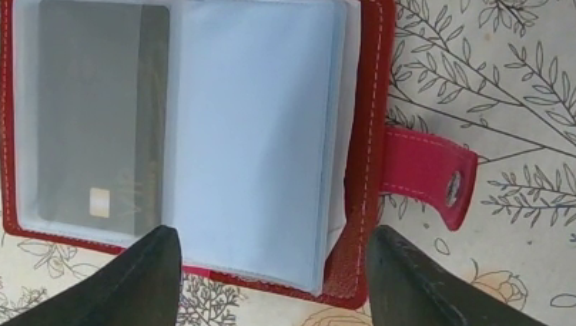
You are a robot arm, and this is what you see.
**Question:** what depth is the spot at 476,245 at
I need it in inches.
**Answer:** Roughly 7.7 inches from the viewpoint.

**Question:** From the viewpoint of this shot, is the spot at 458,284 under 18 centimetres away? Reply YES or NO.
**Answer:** YES.

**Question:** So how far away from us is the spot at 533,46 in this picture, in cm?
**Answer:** 18.2 centimetres, roughly.

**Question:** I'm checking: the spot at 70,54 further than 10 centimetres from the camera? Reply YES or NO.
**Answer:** YES.

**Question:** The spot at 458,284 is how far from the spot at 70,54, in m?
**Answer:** About 0.176 metres apart.

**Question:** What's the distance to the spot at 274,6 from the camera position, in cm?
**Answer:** 19.9 centimetres or so.

